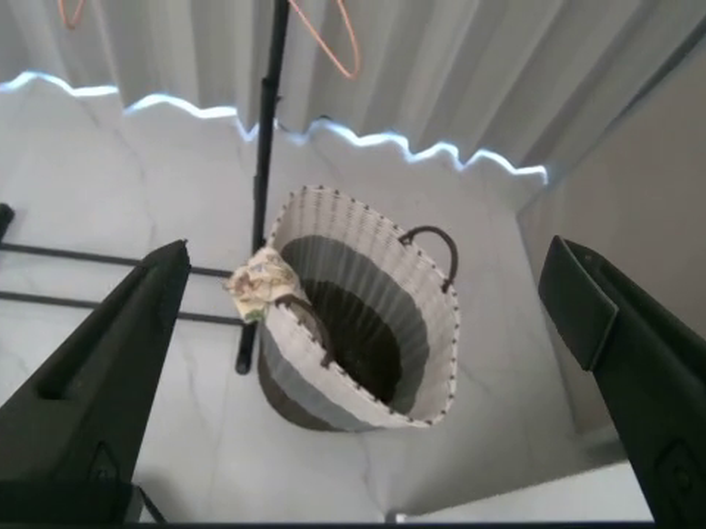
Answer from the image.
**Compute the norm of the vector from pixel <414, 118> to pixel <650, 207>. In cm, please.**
My estimate is 74.8 centimeters.

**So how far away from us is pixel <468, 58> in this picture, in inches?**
I'd say 53.9 inches.

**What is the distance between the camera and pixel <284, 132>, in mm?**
Depth: 1618 millimeters.

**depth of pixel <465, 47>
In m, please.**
That's 1.331 meters.

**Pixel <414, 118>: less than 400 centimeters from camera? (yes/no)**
Yes.

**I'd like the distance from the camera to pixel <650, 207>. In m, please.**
1.238 meters or so.

